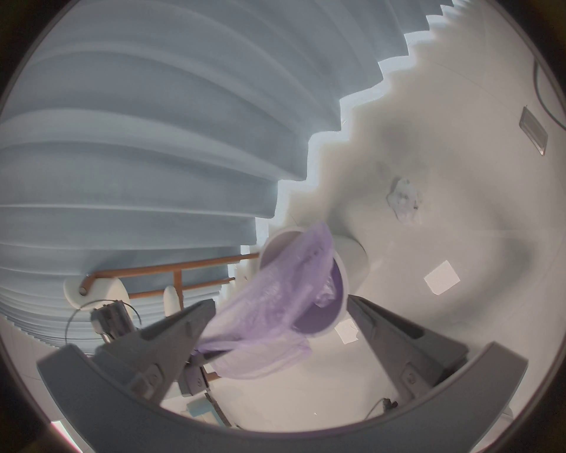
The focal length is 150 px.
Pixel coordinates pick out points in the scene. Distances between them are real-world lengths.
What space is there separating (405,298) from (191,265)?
0.722m

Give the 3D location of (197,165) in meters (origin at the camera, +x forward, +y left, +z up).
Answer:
(0.392, 0.247, 0.181)

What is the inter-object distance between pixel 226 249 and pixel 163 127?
0.589m

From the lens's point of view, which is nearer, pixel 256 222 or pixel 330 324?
pixel 330 324

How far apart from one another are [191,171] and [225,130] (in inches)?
6.58

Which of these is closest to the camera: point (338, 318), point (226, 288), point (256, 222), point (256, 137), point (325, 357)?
point (338, 318)

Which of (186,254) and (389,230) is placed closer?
(389,230)

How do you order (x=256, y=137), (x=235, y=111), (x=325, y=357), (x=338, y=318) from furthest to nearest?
(x=325, y=357) > (x=256, y=137) > (x=235, y=111) > (x=338, y=318)

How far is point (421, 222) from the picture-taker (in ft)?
0.966

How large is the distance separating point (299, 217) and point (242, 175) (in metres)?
0.269

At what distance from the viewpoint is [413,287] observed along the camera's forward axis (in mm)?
317

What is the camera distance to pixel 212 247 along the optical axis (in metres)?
0.661

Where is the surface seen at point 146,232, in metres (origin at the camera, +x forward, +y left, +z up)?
(0.411, 0.459, -0.018)

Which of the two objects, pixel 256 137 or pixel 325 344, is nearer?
pixel 256 137

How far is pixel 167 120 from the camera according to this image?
0.207 m

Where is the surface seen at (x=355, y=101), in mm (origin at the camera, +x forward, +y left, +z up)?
(414, -261, 447)

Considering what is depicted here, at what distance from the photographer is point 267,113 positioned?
14.73 inches

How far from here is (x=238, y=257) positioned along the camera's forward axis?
2.319 ft

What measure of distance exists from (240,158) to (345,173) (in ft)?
1.090

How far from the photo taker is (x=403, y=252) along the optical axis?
1.132 feet

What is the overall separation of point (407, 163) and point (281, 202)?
483mm

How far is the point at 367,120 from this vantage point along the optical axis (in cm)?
40.3

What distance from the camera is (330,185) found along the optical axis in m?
0.510
